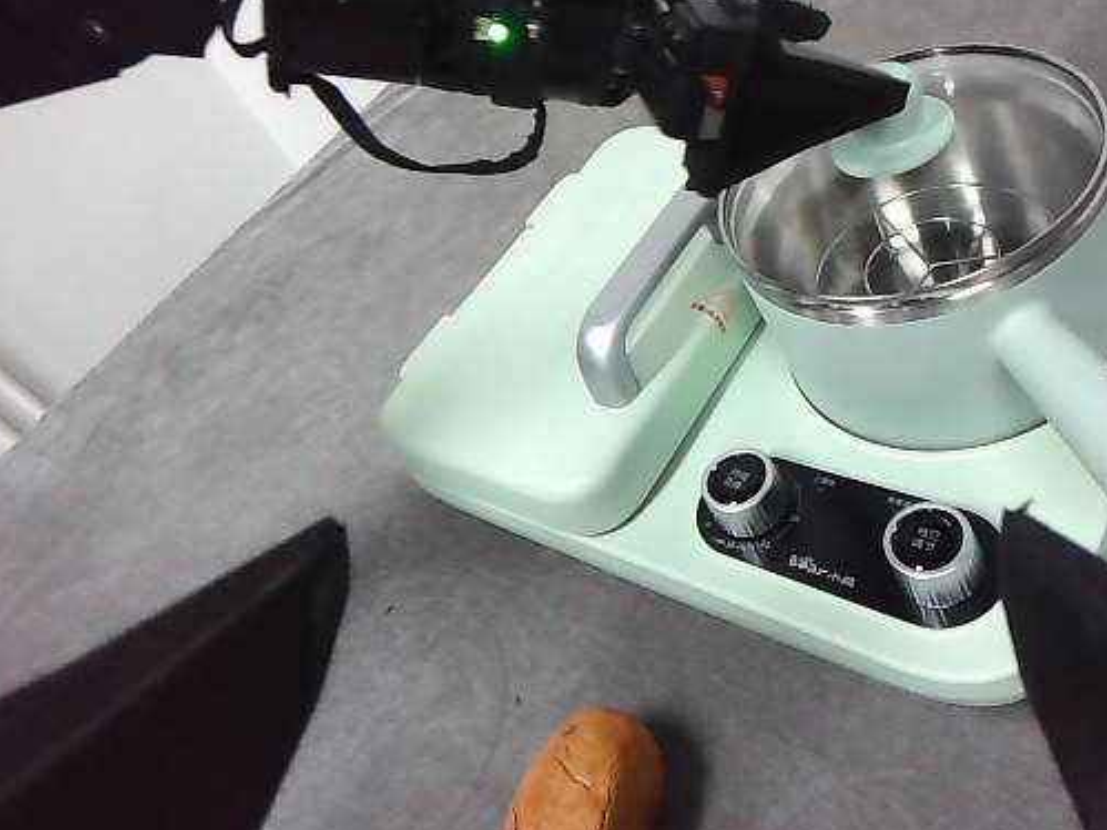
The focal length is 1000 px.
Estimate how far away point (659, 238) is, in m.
0.478
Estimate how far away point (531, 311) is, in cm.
53.7
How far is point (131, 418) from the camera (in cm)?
79.0
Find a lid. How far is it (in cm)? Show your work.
Pixel: (839, 245)
Endpoints: (784, 305), (1084, 76)
Span in the image = √((1084 − 784)² + (305 − 76)²) = 377 px
Real span ≈ 15.1 cm
Depth = focal length × real span ÷ span in the image = 1000 × 15.1 ÷ 377 = 40.1 cm
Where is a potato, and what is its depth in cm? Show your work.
Pixel: (593, 786)
Endpoints: (526, 774), (662, 774)
Span in the image = 662 − 526 = 136 px
Real span ≈ 5.4 cm
Depth = focal length × real span ÷ span in the image = 1000 × 5.4 ÷ 136 = 39.7 cm
